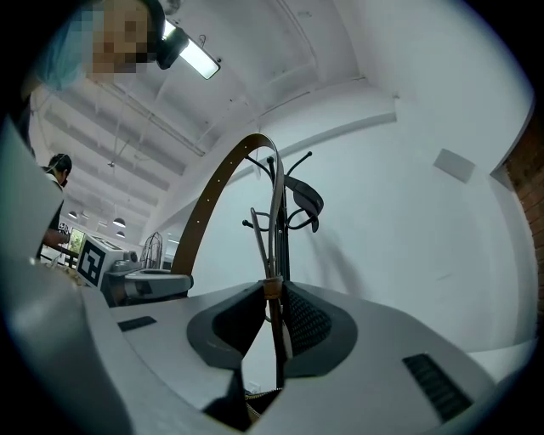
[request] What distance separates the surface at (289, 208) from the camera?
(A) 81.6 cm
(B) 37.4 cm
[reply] (A)
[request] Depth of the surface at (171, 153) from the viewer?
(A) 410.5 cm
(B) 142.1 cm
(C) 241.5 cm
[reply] (C)
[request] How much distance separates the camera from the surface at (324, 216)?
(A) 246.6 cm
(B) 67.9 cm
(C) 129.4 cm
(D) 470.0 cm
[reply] (B)
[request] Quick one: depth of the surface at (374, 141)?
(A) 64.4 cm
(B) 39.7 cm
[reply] (A)
